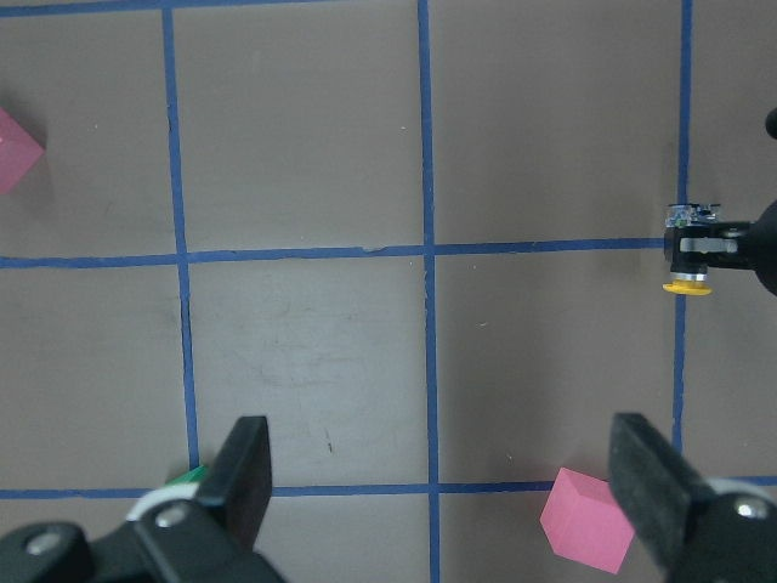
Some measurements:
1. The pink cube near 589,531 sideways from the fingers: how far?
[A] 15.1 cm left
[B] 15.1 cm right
[B] 15.1 cm right
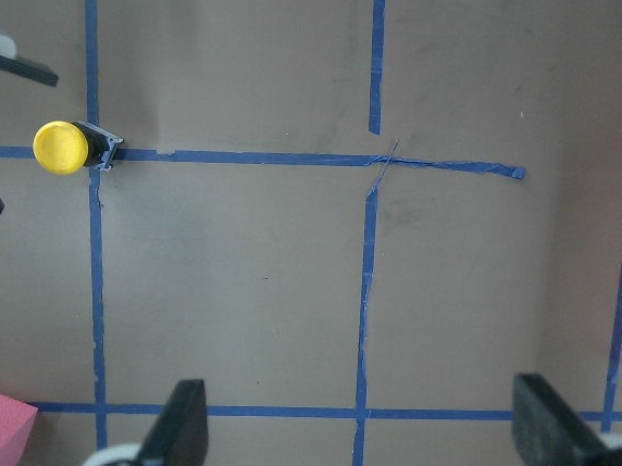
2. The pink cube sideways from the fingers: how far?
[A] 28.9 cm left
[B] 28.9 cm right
[A] 28.9 cm left
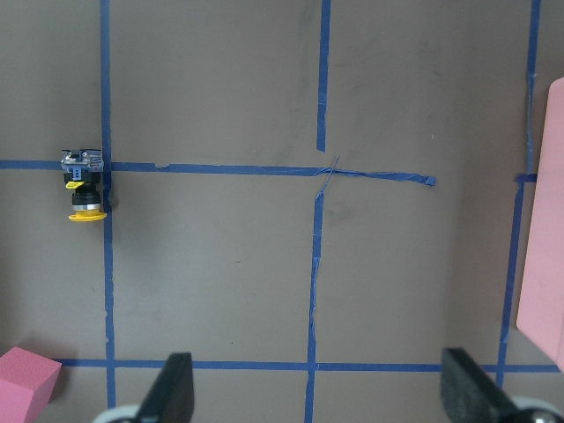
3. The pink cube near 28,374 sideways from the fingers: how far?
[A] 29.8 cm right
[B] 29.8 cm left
[B] 29.8 cm left
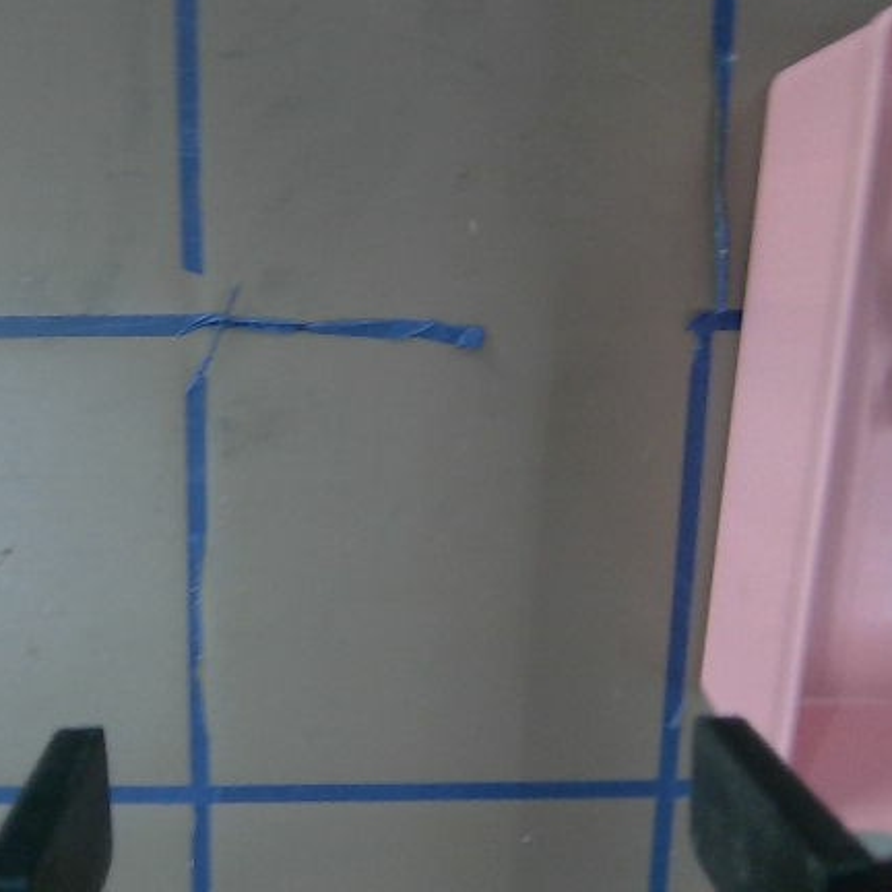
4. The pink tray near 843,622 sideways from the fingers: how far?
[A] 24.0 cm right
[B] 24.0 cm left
[A] 24.0 cm right
